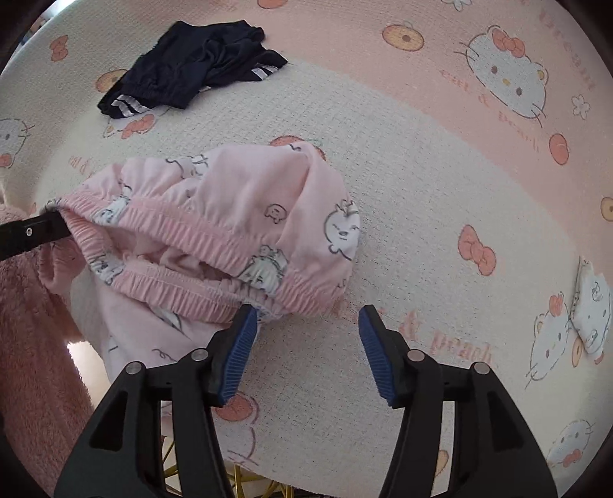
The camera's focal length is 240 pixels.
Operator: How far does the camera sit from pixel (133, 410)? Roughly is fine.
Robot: 43 millimeters
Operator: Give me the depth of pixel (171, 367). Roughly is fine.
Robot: 69 millimeters
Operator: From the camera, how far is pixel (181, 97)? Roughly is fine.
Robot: 191 millimeters
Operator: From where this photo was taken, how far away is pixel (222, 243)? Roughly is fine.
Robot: 109 millimeters
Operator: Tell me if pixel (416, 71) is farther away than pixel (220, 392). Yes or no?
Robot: Yes
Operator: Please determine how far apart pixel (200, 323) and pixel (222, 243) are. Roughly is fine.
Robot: 45 millimeters
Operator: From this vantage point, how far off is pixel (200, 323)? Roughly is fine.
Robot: 112 millimeters
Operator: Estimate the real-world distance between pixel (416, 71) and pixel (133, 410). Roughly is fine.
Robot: 409 millimeters
